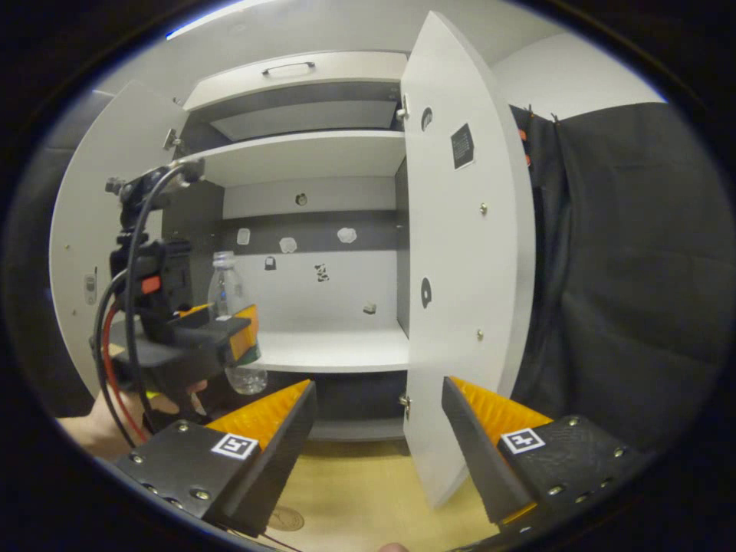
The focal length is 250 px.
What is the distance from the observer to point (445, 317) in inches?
9.10

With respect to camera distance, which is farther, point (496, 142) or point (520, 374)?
point (520, 374)

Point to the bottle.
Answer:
[227, 284]

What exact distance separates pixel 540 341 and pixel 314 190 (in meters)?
0.956

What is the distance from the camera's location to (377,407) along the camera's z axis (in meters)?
0.509

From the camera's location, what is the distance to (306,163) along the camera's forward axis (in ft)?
1.567

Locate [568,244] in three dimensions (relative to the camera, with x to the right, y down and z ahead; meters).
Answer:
(0.708, -0.132, 0.645)

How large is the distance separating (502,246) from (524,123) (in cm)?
97.6

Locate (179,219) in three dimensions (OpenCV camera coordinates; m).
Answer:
(-0.400, -0.138, 0.392)

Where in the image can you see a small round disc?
(285, 520)

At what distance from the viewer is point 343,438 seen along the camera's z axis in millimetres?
416

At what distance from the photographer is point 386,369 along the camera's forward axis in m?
0.366

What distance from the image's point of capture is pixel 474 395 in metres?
0.111

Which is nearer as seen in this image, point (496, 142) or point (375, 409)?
point (496, 142)

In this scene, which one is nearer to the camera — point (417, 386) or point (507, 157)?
point (507, 157)

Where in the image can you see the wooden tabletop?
(359, 497)

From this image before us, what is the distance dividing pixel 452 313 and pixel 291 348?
1.061 ft

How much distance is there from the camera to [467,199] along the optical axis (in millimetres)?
174

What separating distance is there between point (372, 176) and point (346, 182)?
6.9 cm

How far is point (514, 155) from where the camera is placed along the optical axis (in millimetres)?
109
